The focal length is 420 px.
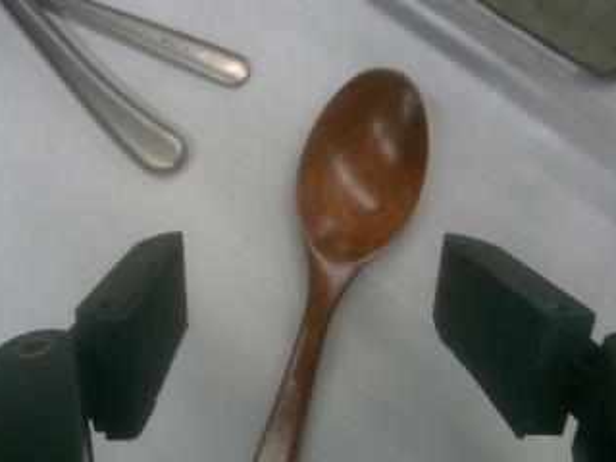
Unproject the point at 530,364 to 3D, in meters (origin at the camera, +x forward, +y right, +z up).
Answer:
(0.070, 0.036, -0.022)

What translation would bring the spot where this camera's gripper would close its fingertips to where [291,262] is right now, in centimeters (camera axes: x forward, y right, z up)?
(3.8, -0.5, -0.5)

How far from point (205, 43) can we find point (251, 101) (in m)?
0.032

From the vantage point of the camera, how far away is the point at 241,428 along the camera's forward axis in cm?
14.2

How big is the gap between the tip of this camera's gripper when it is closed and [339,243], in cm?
2.8

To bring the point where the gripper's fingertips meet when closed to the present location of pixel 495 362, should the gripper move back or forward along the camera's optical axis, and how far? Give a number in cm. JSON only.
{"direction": "back", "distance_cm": 3.3}

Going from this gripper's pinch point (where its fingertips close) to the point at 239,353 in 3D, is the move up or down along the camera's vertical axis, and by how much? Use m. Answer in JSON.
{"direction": "down", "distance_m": 0.037}

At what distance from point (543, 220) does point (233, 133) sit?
115 millimetres

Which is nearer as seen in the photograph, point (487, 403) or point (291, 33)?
point (487, 403)

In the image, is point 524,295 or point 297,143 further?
point 297,143

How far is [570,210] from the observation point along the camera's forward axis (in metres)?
0.150

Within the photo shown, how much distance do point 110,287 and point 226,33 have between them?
0.132 meters

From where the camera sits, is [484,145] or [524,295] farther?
[484,145]

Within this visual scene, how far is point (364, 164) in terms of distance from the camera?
0.139 metres

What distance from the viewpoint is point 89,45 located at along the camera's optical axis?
0.553ft

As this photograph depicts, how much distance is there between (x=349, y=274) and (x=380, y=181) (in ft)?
0.104

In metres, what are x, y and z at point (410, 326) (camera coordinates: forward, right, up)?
(0.146, 0.035, -0.032)

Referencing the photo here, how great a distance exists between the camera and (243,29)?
16.6 centimetres

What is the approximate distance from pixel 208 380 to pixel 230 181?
0.072m

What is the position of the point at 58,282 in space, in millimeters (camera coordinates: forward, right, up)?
(153, -96, -20)

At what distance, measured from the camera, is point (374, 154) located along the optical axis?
13.9 cm

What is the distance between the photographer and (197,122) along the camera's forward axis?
161 millimetres

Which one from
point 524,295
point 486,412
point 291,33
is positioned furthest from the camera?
point 291,33

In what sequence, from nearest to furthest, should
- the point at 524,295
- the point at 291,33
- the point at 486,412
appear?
the point at 524,295
the point at 486,412
the point at 291,33

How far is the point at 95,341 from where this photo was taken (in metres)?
0.062

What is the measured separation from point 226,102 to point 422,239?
0.090 m

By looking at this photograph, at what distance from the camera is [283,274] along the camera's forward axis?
0.150m
